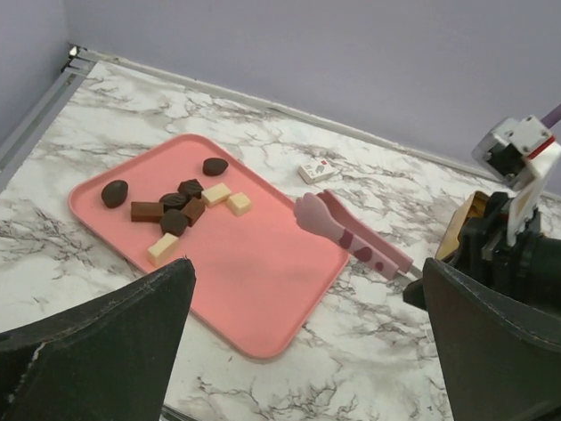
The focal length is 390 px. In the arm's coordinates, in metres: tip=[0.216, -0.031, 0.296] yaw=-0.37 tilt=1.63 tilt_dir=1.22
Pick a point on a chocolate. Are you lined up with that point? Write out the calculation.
Chocolate: at (116, 189)
Going straight down, the gripper lands: below the image
Error right in the image ~ -0.154 m
Error up in the image ~ 0.250 m
Image right, in the arm's axes = (cos(yaw), sin(yaw)) = (cos(-0.37), sin(-0.37)) = (0.932, -0.362)
Image up, in the arm's axes = (-sin(yaw), cos(yaw)) = (0.362, 0.932)
Move = error right * image right + error up * image up = -0.154 * (0.932, -0.362) + 0.250 * (0.362, 0.932) = (-0.053, 0.289) m
Target = tip + move = (0.216, -0.031) + (-0.053, 0.289) = (0.163, 0.258) m
Distance to move = sqrt((-0.053)**2 + 0.289**2) = 0.294 m
Lined up (within 0.02 m)? 0.294 >= 0.02, so no
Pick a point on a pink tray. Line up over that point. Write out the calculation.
Pink tray: at (268, 266)
Going straight down, the gripper lands: below the image
Error right in the image ~ 0.042 m
Error up in the image ~ 0.204 m
Image right, in the arm's axes = (cos(yaw), sin(yaw)) = (cos(-0.37), sin(-0.37)) = (0.932, -0.362)
Image up, in the arm's axes = (-sin(yaw), cos(yaw)) = (0.362, 0.932)
Move = error right * image right + error up * image up = 0.042 * (0.932, -0.362) + 0.204 * (0.362, 0.932) = (0.113, 0.175) m
Target = tip + move = (0.216, -0.031) + (0.113, 0.175) = (0.329, 0.144) m
Distance to move = sqrt(0.113**2 + 0.175**2) = 0.208 m
Lined up to begin with (within 0.02 m)? 0.208 >= 0.02, so no
